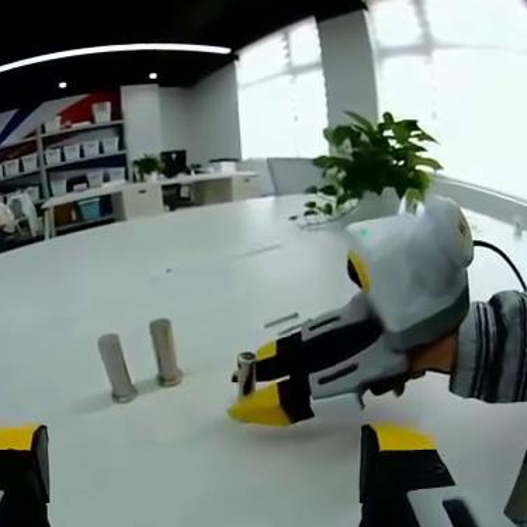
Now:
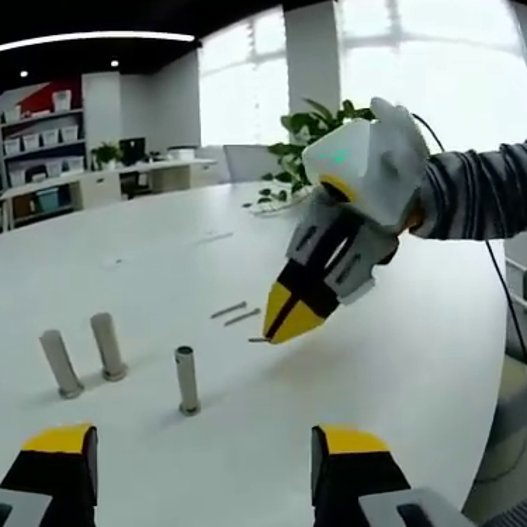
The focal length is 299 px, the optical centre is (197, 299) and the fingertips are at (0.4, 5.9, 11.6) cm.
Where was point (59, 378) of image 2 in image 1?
[114, 382]
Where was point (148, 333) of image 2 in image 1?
[203, 340]
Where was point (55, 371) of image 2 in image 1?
[110, 375]
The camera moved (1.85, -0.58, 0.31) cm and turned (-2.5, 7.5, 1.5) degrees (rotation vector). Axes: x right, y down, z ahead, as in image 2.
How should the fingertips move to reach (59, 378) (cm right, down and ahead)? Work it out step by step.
In image 1: (114, 382)
Lens distortion: too large to triangulate
Estimated depth ≈ 23.9 cm
Right of the camera ≈ -12.2 cm
Down from the camera ≈ 7.1 cm
From the fingertips = (right, down, depth) - fingertips = (-12.2, 7.1, 23.9) - (0.4, 5.9, 11.6) = (-12.6, 1.2, 12.3) cm
Would the fingertips close on that exact spot? no
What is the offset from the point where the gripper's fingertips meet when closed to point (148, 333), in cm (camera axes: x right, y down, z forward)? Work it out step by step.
In image 1: (203, 340)
Lens distortion: small
Corrected for the turn = (203, 340) rotated by (2.5, -7.5, -1.5) degrees = (165, 327)
Shift in x = 165 - 148 = 17 px
Pixels from centre = 165 - 197 = -32 px
Depth = (focal length · move right - pixels from centre · move ahead) / shift = (299 · 1.85 - (-32) · 0.31) / 17 = (553.15 - (-9.92)) / 17 = 563.07 / 17 = 33.1 cm
Right of the camera ≈ -5.5 cm
Down from the camera ≈ 3.9 cm
From the fingertips = (right, down, depth) - fingertips = (-5.5, 3.9, 33.1) - (0.4, 5.9, 11.6) = (-5.9, -2.0, 21.5) cm
Would the fingertips close on that exact spot? no
